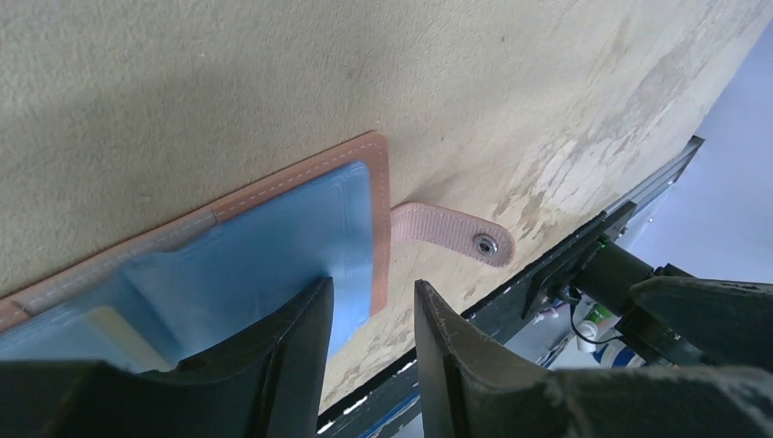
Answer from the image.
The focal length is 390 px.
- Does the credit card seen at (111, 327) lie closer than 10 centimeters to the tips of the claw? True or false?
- true
